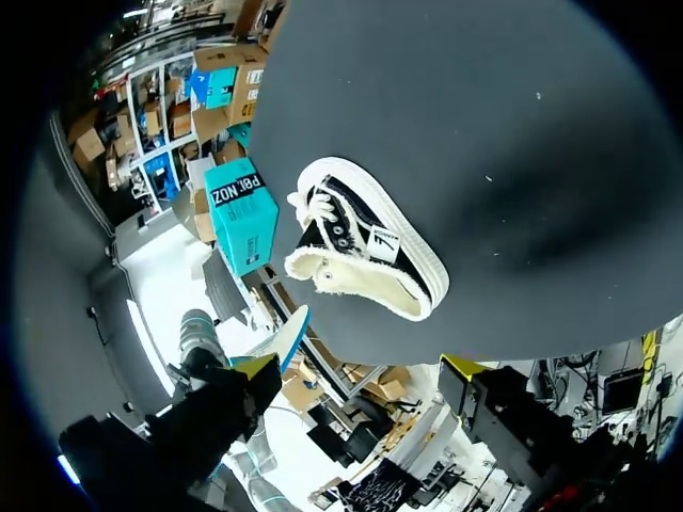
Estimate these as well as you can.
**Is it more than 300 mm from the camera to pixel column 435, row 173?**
no

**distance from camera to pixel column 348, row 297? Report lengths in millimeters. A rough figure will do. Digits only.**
467

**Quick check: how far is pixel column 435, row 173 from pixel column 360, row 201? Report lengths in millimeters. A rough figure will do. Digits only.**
93

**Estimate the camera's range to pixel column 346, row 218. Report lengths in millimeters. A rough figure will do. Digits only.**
245

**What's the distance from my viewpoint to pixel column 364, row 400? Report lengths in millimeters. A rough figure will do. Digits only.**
2141

